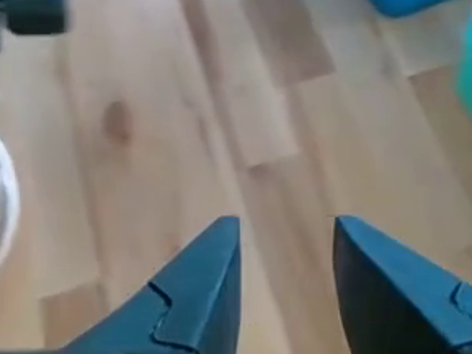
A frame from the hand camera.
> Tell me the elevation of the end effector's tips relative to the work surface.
approximately 210 mm
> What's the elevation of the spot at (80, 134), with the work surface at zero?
approximately 0 mm
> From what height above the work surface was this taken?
approximately 318 mm
